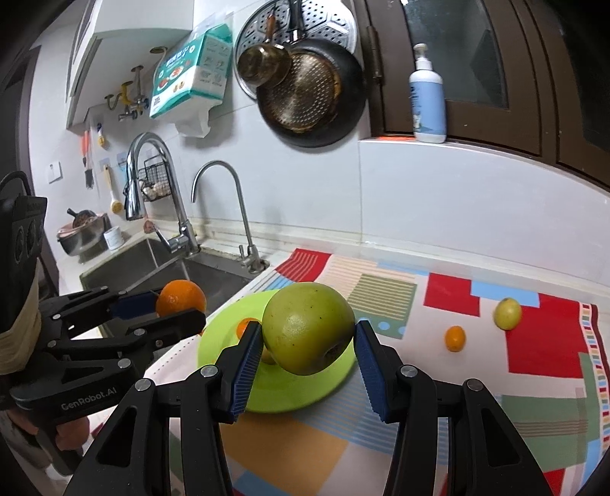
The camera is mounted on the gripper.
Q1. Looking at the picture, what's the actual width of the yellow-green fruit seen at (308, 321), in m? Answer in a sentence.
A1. To grasp the yellow-green fruit seen at (308, 321), the gripper must open about 0.044 metres.

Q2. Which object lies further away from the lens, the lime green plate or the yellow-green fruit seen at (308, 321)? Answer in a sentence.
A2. Comparing the yellow-green fruit seen at (308, 321) and the lime green plate, the more distant object is the lime green plate.

